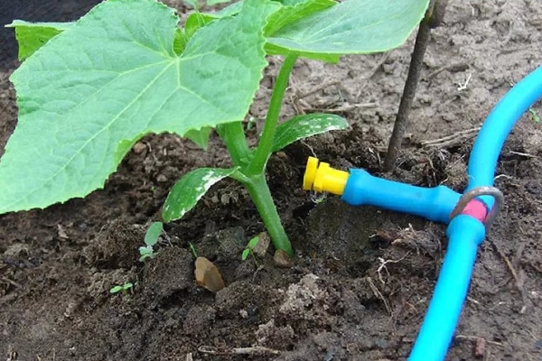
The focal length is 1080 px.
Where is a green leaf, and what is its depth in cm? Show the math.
Position in the image: (306, 128)
Opposite edges: (273, 139), (342, 117)
Span in the image = sqrt((342 - 273)**2 + (139 - 117)**2) = 72 px
Physical span ~ 3.3 cm
Depth = focal length * physical span / span in the image = 1080 * 3.3 / 72 = 49.5 cm
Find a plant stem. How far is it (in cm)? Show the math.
Position in the image: (272, 118)
Opposite edges: (255, 174), (291, 54)
Span in the image = sqrt((291 - 255)**2 + (174 - 54)**2) = 125 px
Physical span ~ 5.4 cm
Depth = focal length * physical span / span in the image = 1080 * 5.4 / 125 = 46.7 cm
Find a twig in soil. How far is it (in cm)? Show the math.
Position in the image: (238, 350)
Opposite edges: (198, 350), (279, 351)
Span in the image = sqrt((279 - 198)**2 + (351 - 350)**2) = 81 px
Physical span ~ 3.4 cm
Depth = focal length * physical span / span in the image = 1080 * 3.4 / 81 = 45.3 cm
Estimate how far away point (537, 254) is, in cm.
46.9
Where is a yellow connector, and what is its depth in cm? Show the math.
Position in the image: (323, 178)
Opposite edges: (305, 171), (345, 184)
Span in the image = sqrt((345 - 305)**2 + (184 - 171)**2) = 42 px
Physical span ~ 1.9 cm
Depth = focal length * physical span / span in the image = 1080 * 1.9 / 42 = 48.9 cm
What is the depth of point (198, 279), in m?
0.49
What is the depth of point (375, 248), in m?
0.49
